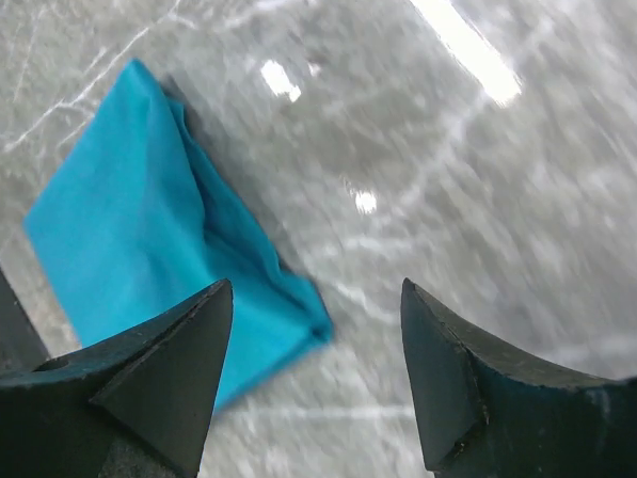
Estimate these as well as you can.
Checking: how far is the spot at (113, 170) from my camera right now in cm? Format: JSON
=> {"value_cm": 29.8}
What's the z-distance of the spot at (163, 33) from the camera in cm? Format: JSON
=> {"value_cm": 29.1}
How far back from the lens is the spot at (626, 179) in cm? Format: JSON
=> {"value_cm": 17.8}
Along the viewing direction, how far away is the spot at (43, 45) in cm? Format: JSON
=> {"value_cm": 35.9}
